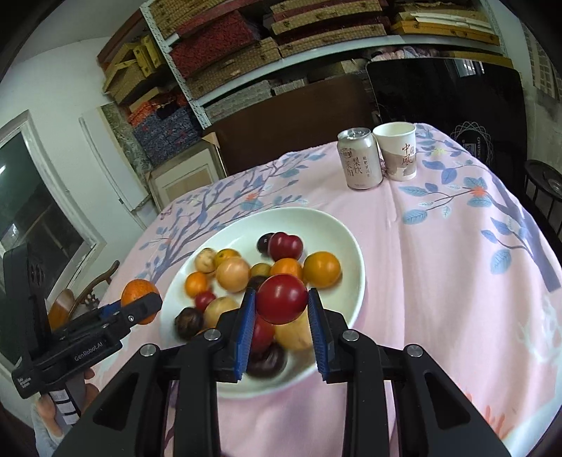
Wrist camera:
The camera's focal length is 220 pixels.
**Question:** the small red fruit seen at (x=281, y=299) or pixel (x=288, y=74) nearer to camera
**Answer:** small red fruit seen at (x=281, y=299)

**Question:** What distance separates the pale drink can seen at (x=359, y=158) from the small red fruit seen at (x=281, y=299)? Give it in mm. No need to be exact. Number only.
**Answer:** 262

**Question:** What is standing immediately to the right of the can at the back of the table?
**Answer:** It is a pale cup with a printed pattern.

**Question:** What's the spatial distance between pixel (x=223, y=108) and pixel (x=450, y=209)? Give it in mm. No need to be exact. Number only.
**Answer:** 1203

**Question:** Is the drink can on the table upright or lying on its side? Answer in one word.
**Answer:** Upright

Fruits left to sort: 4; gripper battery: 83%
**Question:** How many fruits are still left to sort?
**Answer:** There are 4 fruits left to sort.

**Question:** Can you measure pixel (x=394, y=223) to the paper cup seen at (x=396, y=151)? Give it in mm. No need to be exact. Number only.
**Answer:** 117

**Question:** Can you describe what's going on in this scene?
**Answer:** A dark robotic gripper is holding a round, dark red fruit above a white dish of assorted fruit. The dish sits on a table with a pink cloth printed with blue leafy branches, and a can and a cup stand farther back. Behind the table are shelves with woven baskets, and another gripper holding something orange is at the left.

